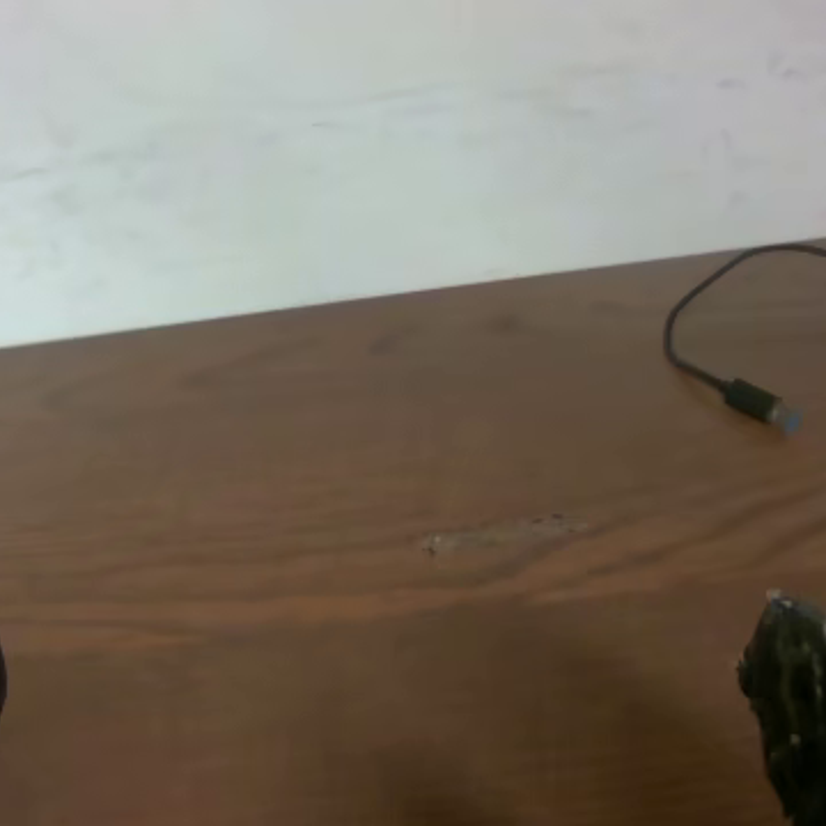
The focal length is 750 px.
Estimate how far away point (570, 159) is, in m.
0.564
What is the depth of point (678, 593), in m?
0.313
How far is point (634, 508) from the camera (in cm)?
36.2
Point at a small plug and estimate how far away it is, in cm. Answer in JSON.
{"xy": [751, 400], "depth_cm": 41.2}
